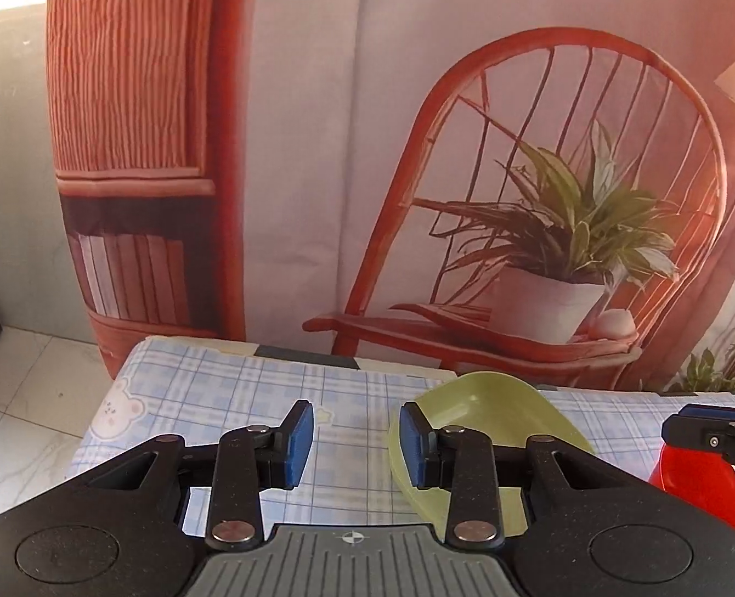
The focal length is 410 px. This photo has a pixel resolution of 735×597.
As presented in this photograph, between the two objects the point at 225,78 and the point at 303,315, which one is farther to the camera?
the point at 303,315

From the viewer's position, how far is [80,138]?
27.0 cm

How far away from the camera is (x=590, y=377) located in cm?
47.0

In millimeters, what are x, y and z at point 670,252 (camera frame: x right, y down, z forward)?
(331, -54, 359)

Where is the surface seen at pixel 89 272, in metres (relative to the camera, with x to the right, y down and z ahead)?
(-0.281, -0.029, 0.349)

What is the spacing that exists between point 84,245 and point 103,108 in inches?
5.53

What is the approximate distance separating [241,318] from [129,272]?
0.402ft

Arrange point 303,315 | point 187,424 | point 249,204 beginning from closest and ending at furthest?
point 187,424
point 249,204
point 303,315

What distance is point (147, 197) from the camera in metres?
0.310

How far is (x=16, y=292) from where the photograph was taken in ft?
2.519

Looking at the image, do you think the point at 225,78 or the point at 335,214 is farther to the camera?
the point at 335,214

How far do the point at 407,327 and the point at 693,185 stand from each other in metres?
0.341

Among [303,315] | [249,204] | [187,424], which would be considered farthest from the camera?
[303,315]

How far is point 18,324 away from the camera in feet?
2.699

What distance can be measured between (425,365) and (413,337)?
4.2cm

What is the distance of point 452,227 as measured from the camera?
342mm

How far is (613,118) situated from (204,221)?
1.175ft

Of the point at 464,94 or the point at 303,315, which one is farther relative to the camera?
the point at 303,315

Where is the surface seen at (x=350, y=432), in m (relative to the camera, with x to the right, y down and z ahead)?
(-0.011, 0.090, 0.268)

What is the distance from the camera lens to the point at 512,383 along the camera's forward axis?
0.287 m

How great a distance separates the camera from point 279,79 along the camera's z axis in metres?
0.262

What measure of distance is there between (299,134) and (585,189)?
0.800ft

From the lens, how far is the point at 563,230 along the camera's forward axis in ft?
1.123
